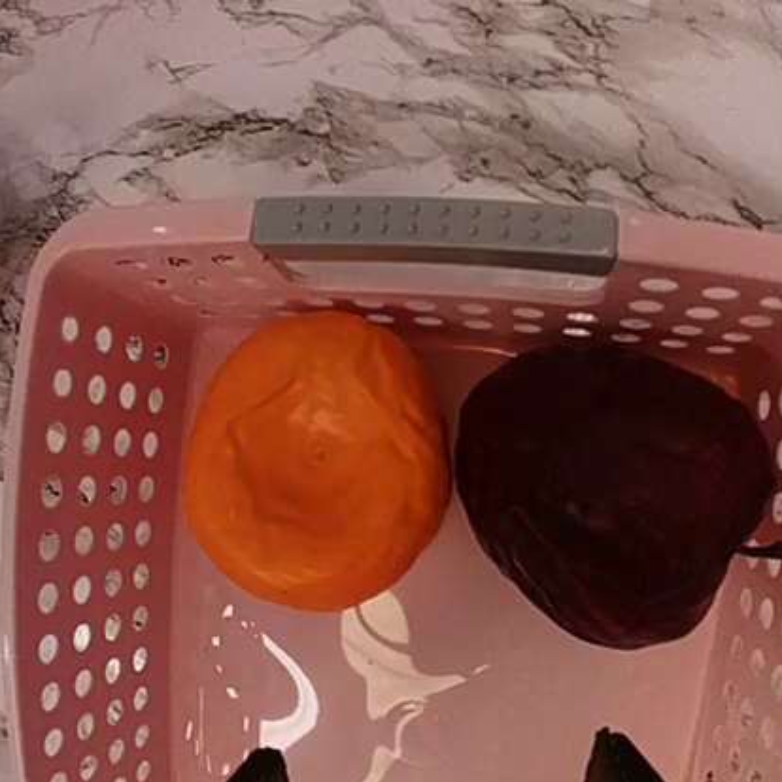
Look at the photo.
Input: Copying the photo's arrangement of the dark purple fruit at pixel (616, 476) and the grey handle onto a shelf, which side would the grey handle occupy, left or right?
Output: Left.
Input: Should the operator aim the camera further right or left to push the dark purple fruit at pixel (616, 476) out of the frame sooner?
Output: Left.
